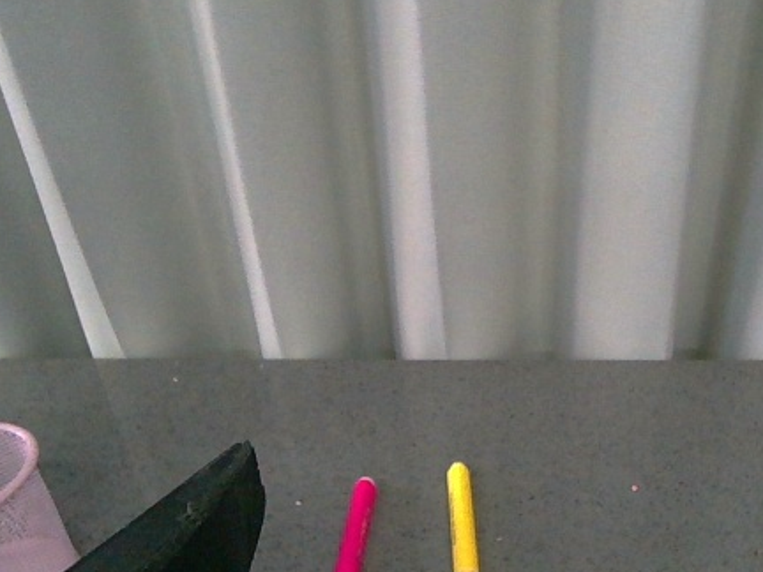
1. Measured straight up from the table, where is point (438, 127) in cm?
21.8
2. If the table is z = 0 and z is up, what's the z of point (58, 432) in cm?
0.0
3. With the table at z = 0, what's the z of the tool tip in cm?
28.7
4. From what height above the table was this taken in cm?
35.6
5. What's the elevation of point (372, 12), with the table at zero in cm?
30.1
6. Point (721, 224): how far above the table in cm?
11.6
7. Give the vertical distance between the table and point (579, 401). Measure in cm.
0.0
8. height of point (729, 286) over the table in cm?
5.6
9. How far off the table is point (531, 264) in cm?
8.1
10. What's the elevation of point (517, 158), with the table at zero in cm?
18.4
